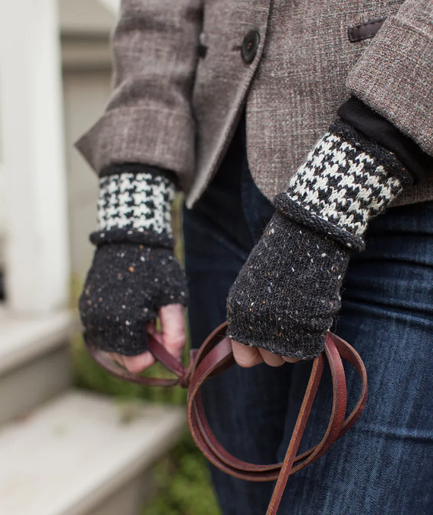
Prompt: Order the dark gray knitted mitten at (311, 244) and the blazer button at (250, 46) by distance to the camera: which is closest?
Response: the dark gray knitted mitten

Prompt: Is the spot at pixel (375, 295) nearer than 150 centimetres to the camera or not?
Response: yes

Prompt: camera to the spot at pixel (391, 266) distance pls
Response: 60.5 centimetres

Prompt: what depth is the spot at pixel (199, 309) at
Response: 78.9 centimetres

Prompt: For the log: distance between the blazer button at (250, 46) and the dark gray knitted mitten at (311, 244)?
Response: 18.3 centimetres

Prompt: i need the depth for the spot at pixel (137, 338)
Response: 67.1 centimetres

